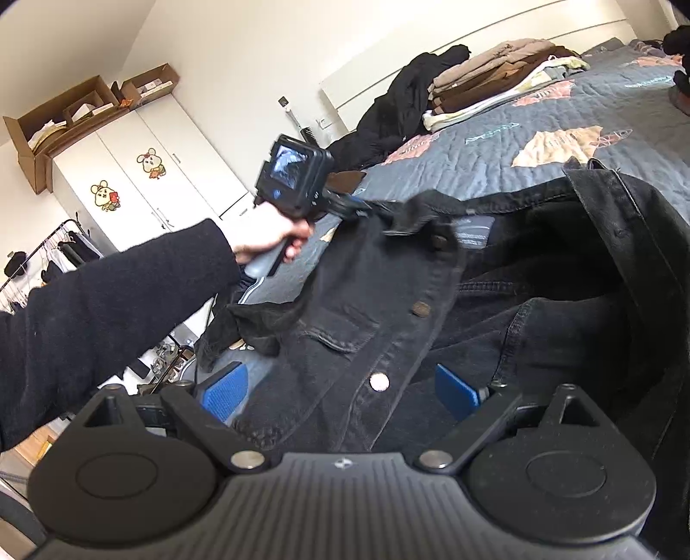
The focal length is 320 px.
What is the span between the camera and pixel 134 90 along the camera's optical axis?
1612 mm

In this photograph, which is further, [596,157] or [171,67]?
[171,67]

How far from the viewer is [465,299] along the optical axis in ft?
1.118

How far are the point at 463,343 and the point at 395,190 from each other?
62.5cm

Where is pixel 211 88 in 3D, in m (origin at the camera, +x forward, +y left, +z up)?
(1.859, 0.954, 1.479)

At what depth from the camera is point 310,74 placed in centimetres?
157.1

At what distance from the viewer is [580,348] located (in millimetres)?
202

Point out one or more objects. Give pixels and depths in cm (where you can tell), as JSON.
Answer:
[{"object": "white wardrobe", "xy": [141, 181], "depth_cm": 176.1}, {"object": "black denim jacket", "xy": [431, 302]}]

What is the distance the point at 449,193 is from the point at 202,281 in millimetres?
500

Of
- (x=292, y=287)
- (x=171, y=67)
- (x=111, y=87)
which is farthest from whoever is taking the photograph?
(x=171, y=67)

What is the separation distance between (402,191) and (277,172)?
0.511 m

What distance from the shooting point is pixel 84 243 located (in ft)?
4.757

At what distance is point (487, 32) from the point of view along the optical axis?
38.75 inches

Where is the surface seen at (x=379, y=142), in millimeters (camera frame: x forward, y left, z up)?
(1202, -153, 603)

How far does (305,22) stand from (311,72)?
0.327 m

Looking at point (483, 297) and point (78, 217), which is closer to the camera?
point (483, 297)

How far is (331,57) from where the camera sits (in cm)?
144.6

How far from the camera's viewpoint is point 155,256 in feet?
1.010
